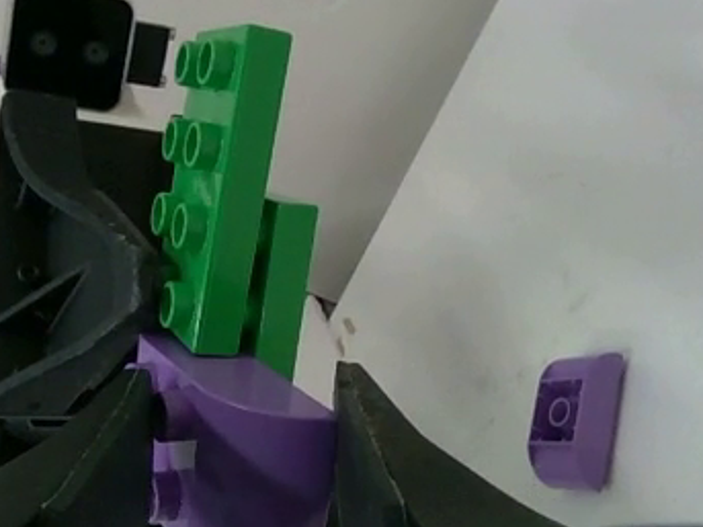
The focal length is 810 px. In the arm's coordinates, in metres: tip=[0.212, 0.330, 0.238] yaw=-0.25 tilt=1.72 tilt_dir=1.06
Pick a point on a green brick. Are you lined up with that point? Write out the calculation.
Green brick: pixel (220, 138)
Going straight down, the gripper lands at: (248, 381)
Error right in the image ≈ 0.028 m (measured in the arm's xy plane; from this camera angle, the point appears left of the landing spot)
Error up in the image ≈ 0.031 m
Image right, in the arm's axes = (cos(yaw), sin(yaw)) = (cos(-0.25), sin(-0.25)) = (0.969, -0.247)
Image up, in the arm's axes = (-sin(yaw), cos(yaw)) = (0.247, 0.969)
Move = error right × image right + error up × image up = 0.028 × (0.969, -0.247) + 0.031 × (0.247, 0.969) = (0.035, 0.023) m
New position = tip + move = (0.212, 0.330) + (0.035, 0.023) = (0.247, 0.353) m
Distance to move = √(0.035² + 0.023²) = 0.042 m
Lined up (within 0.02 m)? 0.042 ≥ 0.02, so no
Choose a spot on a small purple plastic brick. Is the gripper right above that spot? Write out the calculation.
Small purple plastic brick: pixel (581, 392)
Going straight down, the gripper lands at: (248, 381)
Error right in the image ≈ -0.056 m (measured in the arm's xy plane; from this camera angle, the point appears right of the landing spot)
Error up in the image ≈ 0.156 m
Image right, in the arm's axes = (cos(yaw), sin(yaw)) = (cos(-0.25), sin(-0.25)) = (0.969, -0.247)
Image up, in the arm's axes = (-sin(yaw), cos(yaw)) = (0.247, 0.969)
Move = error right × image right + error up × image up = -0.056 × (0.969, -0.247) + 0.156 × (0.247, 0.969) = (-0.016, 0.165) m
New position = tip + move = (0.212, 0.330) + (-0.016, 0.165) = (0.196, 0.495) m
Distance to move = √((-0.016)² + 0.165²) = 0.166 m
Lined up (within 0.02 m)? 0.166 ≥ 0.02, so no
